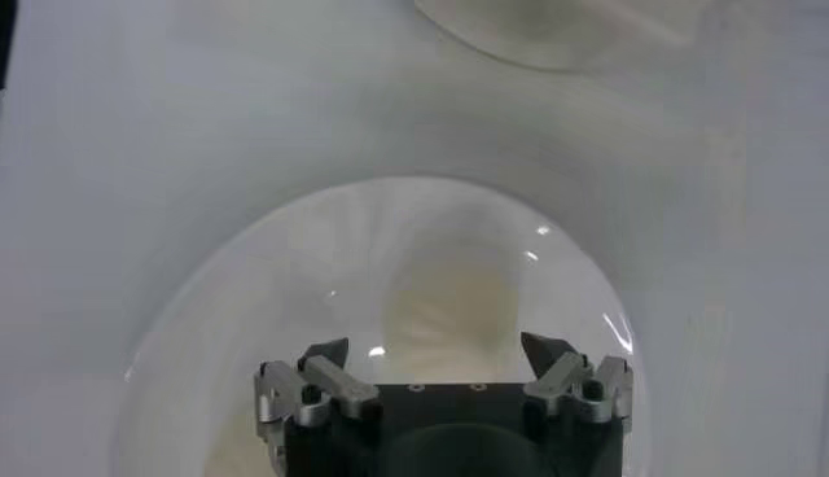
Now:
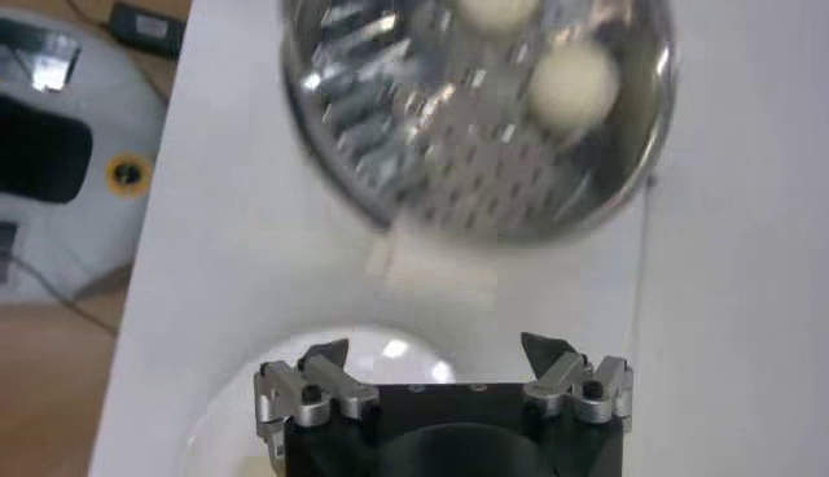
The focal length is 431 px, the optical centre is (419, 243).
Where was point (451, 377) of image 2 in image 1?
[593, 271]
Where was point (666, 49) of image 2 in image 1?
out of view
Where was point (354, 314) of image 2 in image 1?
[424, 162]
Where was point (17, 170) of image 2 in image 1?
out of view
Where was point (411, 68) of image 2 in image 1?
out of view
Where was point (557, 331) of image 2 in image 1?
[740, 208]
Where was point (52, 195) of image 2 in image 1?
out of view
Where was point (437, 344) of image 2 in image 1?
[560, 220]
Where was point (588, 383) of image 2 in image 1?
on the gripper
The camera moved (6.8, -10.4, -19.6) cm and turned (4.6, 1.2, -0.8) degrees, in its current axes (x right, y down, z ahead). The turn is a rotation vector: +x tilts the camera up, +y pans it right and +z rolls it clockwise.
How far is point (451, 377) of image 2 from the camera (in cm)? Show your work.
In image 1: (593, 271)
Lens distortion: small
Without the rotation = (593, 271) rotated by (-4.6, -1.2, 0.8) degrees = (583, 308)
Parallax in x = 583 - 451 = 132 px
Pixels from centre = 583 - 419 = 164 px
Depth = (focal length * move right - pixels from centre * move ahead) / parallax = (431 * 6.8 - 164 * (-19.6)) / 132 = (2930.8 - (-3214.4)) / 132 = 6145.2 / 132 = 46.6 cm
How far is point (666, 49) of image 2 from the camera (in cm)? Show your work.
In image 1: out of view, so can't triangulate
Estimated depth: about 33.5 cm
